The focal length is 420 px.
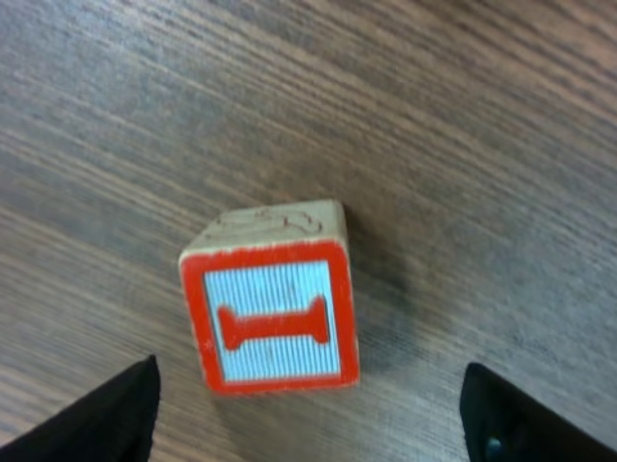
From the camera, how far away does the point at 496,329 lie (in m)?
0.104

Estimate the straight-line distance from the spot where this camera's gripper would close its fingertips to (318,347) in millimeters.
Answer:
24

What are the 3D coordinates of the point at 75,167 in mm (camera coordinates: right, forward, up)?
(-55, 98, 15)

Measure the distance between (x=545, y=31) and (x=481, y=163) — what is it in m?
0.029

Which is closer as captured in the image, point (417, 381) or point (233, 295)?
point (233, 295)

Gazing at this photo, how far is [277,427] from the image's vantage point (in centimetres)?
11.6

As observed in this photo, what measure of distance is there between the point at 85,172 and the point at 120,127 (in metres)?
0.014

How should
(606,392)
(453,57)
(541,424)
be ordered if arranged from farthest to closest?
(606,392), (453,57), (541,424)

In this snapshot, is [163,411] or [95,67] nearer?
[95,67]

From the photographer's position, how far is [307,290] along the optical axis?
0.072 meters

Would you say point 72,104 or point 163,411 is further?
point 163,411

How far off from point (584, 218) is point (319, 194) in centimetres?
6.2

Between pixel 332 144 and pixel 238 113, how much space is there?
0.022 m

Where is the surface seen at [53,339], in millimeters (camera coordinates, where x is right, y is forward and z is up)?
(-68, 111, -29)

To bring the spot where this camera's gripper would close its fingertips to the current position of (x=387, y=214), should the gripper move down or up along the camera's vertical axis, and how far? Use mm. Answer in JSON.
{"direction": "up", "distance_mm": 38}

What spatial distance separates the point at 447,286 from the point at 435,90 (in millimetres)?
46

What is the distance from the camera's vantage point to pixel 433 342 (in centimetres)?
10.6

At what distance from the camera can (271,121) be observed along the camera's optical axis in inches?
3.67

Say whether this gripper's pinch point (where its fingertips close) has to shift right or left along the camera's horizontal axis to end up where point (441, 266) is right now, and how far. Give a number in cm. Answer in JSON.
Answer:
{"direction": "right", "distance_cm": 3.2}

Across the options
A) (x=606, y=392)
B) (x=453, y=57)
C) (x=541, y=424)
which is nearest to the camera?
(x=541, y=424)

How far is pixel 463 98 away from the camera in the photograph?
0.295 feet

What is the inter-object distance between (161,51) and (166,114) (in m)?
0.013

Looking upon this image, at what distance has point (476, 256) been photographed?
9.9 cm

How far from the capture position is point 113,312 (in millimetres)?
108

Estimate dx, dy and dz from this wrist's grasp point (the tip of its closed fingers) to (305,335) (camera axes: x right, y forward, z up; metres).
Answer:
(-0.001, -0.020, 0.016)

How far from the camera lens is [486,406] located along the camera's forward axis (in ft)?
0.265

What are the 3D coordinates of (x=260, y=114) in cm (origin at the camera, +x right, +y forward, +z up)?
(-1.1, 9.3, 2.6)
